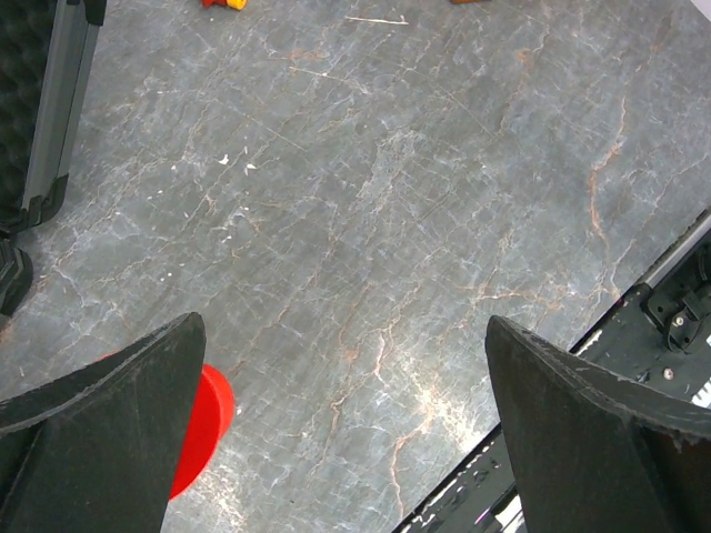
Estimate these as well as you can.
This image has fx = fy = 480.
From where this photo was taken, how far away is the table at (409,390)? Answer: ~17.0 inches
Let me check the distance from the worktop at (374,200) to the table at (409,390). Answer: ~7.1 inches
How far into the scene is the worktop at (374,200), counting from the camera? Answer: ~18.4 inches
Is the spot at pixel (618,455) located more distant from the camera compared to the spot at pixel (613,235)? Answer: No
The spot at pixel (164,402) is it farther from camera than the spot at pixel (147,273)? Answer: No
